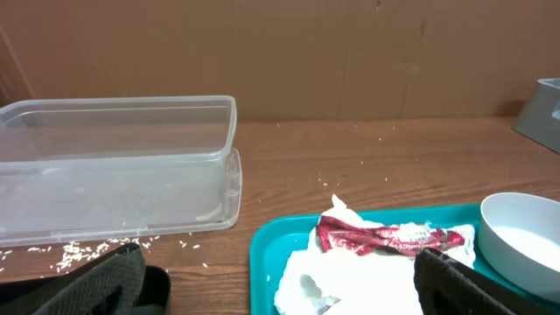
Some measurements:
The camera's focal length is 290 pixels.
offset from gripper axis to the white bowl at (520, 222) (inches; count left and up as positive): [-11.0, -5.5]
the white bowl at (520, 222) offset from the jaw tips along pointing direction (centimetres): 19.1
